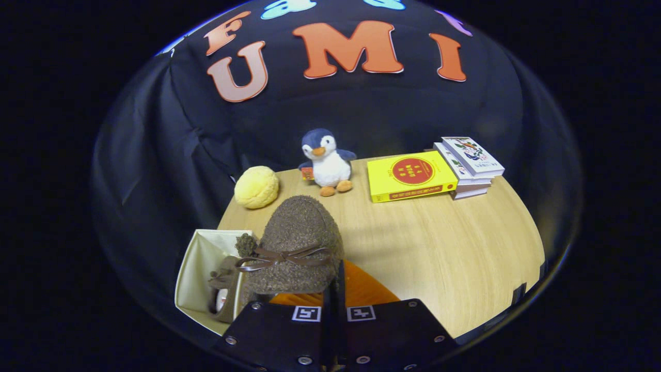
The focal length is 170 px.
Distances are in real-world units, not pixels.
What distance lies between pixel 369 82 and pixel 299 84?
0.26 meters

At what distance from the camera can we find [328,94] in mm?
536

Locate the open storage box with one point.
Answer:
(198,263)

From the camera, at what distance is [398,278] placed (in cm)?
31.9

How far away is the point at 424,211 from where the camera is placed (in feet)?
1.44

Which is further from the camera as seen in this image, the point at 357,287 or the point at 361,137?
the point at 361,137

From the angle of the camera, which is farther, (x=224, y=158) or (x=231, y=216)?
(x=224, y=158)

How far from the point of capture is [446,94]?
1.481ft

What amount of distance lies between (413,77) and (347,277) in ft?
2.32

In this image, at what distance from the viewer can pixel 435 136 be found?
1.997ft

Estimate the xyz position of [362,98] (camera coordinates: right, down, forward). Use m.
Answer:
(0.104, -0.404, 0.535)

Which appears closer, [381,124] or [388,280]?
[388,280]

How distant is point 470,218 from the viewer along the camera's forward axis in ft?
1.23

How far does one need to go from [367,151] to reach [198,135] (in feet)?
2.95

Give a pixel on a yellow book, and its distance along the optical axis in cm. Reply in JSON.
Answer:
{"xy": [410, 176], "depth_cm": 47.9}

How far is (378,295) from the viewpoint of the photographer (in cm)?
8.4

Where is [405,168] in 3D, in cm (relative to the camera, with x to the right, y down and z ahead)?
(23.1, -9.3, 51.6)

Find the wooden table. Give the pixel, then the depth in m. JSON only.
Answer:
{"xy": [439, 243], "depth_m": 0.356}

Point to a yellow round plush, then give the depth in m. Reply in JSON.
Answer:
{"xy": [256, 186], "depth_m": 0.500}

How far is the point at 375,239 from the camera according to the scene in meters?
0.41

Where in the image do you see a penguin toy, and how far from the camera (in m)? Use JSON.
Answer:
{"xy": [327, 162], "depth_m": 0.506}

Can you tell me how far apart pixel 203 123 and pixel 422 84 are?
1.05 meters
